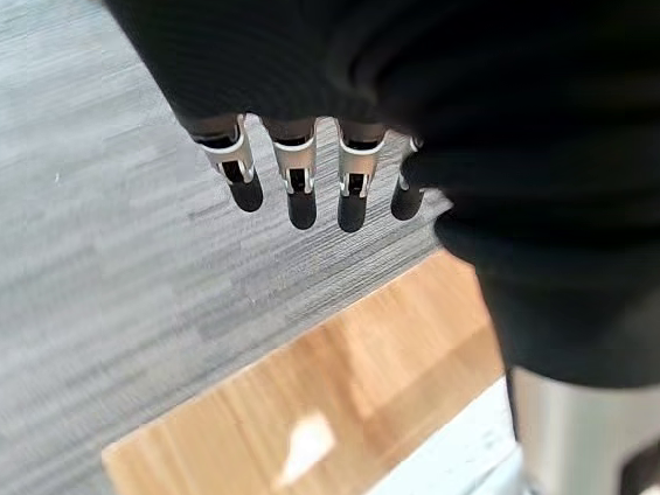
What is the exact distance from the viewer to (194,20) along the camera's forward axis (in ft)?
0.223

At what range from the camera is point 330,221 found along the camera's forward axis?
0.782 meters

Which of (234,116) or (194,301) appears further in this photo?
(194,301)

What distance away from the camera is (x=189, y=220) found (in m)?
0.737

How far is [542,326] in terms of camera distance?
0.067m

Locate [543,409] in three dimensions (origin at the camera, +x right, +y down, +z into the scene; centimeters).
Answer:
(4.6, 3.5, 7.6)

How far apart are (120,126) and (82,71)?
0.188m

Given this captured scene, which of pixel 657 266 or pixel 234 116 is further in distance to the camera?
pixel 234 116

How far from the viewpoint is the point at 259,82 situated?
0.263ft

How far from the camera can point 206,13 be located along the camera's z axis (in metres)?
0.066

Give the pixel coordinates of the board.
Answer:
(304,424)

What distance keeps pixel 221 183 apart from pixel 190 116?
725mm

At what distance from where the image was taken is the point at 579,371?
6.7cm

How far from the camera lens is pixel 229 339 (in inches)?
24.72

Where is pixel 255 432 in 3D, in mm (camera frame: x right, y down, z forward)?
(-34, 84, 160)

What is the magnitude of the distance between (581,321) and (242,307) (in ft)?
2.098

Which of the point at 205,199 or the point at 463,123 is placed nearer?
the point at 463,123

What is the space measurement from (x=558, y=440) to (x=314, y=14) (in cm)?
9.7
